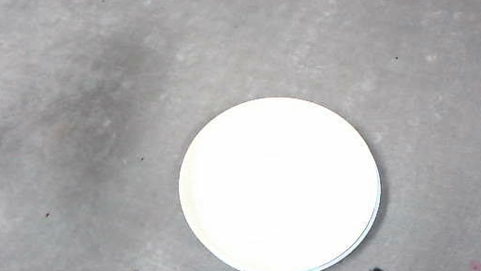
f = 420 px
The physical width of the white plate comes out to 0.204 metres.
